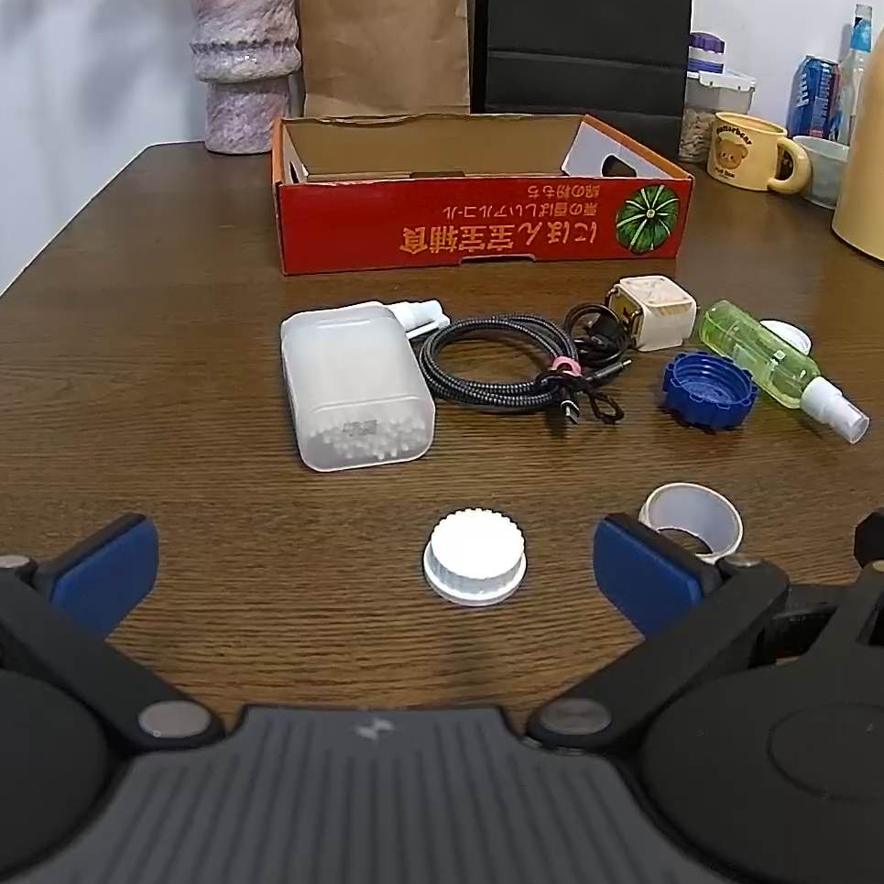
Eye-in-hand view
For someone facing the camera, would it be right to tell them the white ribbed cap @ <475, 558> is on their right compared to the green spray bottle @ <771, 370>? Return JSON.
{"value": "yes"}

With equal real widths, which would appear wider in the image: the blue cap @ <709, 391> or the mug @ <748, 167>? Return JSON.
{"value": "the blue cap"}

